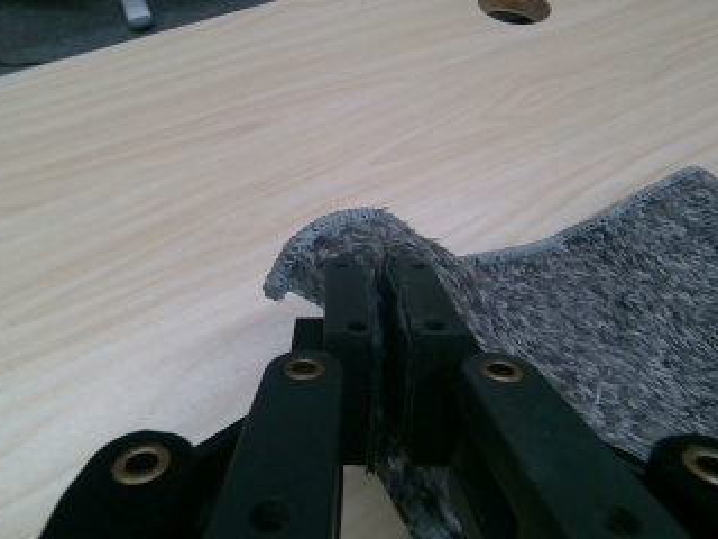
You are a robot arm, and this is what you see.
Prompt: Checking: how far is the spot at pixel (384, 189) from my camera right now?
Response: Approx. 0.243 m.

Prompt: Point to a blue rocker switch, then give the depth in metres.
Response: Not found.

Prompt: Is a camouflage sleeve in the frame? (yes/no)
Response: No.

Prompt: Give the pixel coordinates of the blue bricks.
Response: No blue bricks visible.

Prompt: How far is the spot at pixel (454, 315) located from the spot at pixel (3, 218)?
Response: Approx. 0.234 m.

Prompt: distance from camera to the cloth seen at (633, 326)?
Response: Approx. 0.198 m.

